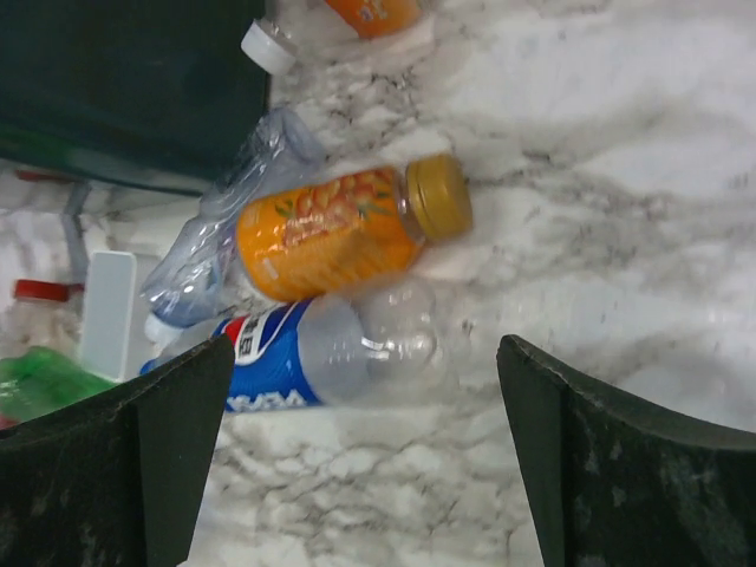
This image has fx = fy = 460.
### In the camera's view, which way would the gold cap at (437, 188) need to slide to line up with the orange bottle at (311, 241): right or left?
left

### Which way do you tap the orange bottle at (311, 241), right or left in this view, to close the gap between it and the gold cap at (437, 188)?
right

